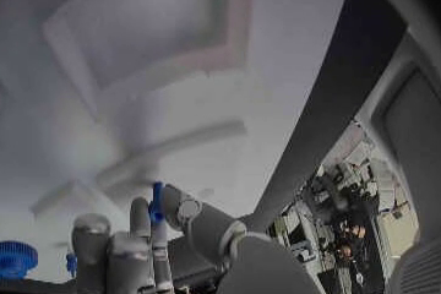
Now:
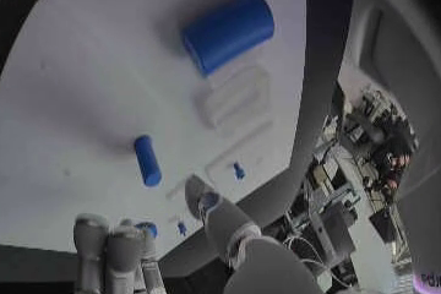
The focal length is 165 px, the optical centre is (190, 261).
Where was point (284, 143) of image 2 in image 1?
[255, 178]
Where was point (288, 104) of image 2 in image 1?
[280, 109]
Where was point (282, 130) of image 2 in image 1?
[257, 153]
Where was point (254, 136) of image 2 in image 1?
[202, 142]
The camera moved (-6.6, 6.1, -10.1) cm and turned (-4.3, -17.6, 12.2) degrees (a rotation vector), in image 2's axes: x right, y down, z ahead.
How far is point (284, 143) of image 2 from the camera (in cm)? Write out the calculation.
Same point in image 1: (255, 178)
Lens distortion: too large to triangulate
Estimated depth ≈ 24.3 cm
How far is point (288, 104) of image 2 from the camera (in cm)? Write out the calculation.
Same point in image 1: (280, 109)
Lens distortion: too large to triangulate
Estimated depth ≈ 16.6 cm
